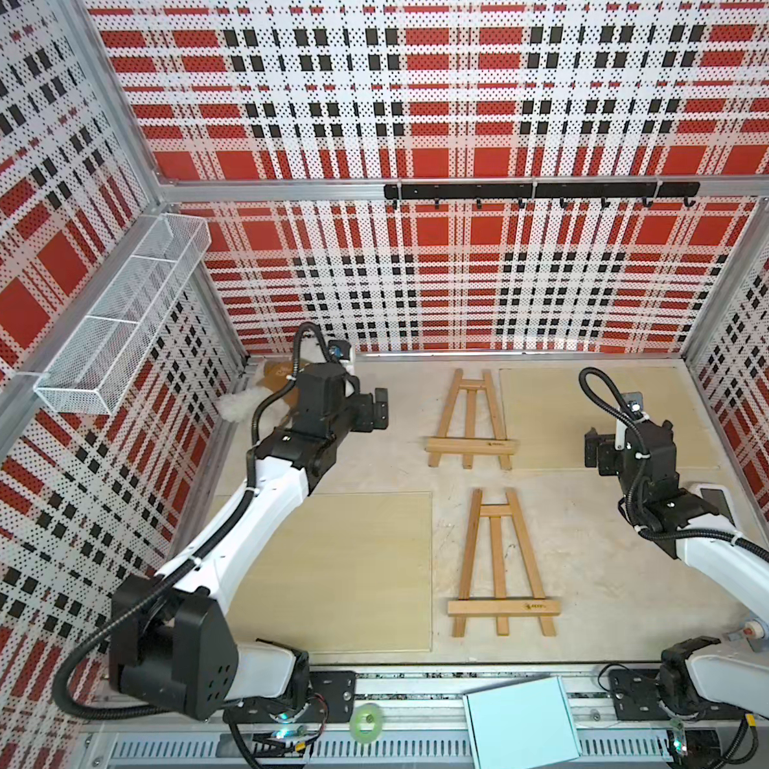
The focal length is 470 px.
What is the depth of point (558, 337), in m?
1.270
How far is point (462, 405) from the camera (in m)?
1.137
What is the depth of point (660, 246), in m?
1.048
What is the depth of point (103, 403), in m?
0.635
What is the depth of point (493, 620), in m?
0.821
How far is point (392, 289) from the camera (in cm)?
113.7
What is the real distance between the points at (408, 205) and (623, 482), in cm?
67.3
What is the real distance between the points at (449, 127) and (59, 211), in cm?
62.9
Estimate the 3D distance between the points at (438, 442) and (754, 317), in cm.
73.9
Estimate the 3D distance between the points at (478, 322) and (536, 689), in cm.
82.5
